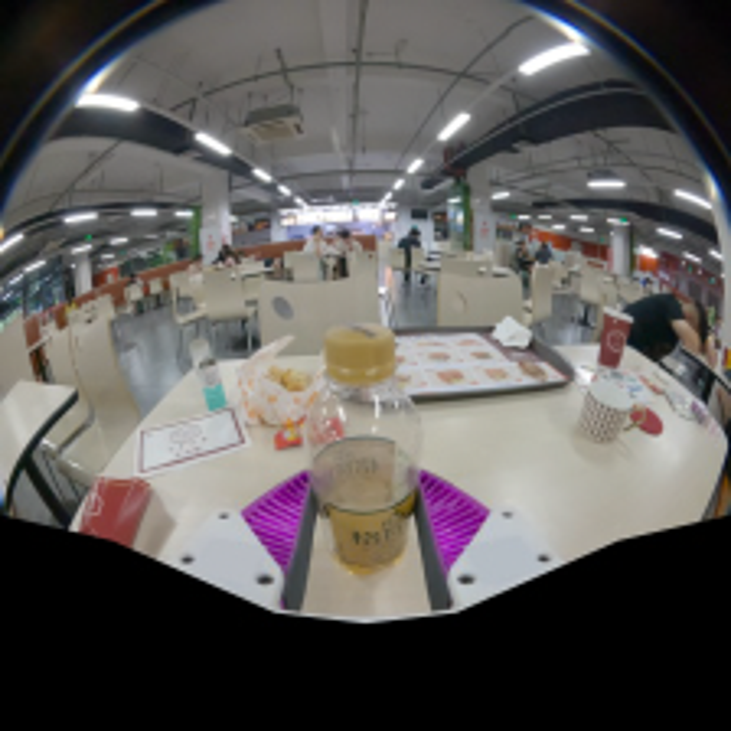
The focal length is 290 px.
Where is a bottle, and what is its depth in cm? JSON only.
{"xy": [363, 435], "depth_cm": 10.2}
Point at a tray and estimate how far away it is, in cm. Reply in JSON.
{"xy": [536, 350], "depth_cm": 53.2}
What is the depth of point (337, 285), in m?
0.767
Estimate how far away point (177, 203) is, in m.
5.301
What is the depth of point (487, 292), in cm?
80.9
